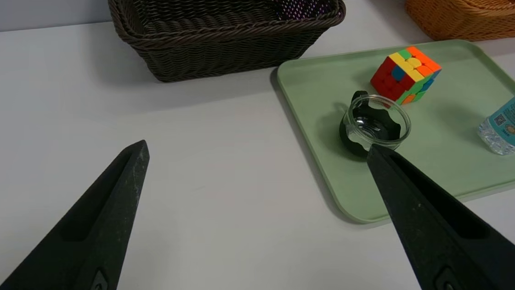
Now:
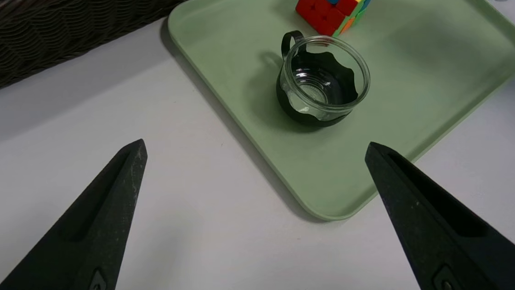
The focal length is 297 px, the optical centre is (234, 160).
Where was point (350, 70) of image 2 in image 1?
[398, 124]
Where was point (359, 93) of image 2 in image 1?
[401, 136]
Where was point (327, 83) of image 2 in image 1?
[378, 129]
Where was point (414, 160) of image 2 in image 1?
hidden
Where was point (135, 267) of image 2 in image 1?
[214, 204]
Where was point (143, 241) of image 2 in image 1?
[224, 191]
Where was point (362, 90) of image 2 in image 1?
[403, 134]
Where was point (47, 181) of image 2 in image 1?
[178, 139]
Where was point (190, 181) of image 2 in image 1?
[264, 166]
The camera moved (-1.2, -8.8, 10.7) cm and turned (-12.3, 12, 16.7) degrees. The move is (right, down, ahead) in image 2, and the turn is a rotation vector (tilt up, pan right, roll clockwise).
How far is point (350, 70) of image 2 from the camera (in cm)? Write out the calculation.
Same point in image 1: (398, 124)
Lens distortion: small
Without the rotation = (398, 124) rotated by (12.3, -12, -16.7) degrees = (307, 26)
Parallax in y = 26 − 70 = -44 px
Pixels from centre = 26 − 160 = -134 px
Depth = (focal length × move down − pixels from centre × move ahead) / parallax = (297 × (-8.8) − (-134) × 10.7) / (-44) = (-2613.6 − (-1433.8)) / (-44) = -1179.8 / (-44) = 26.8 cm
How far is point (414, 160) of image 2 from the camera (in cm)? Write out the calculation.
Same point in image 1: hidden, so can't triangulate
Depth by eye ≈ 28.1 cm
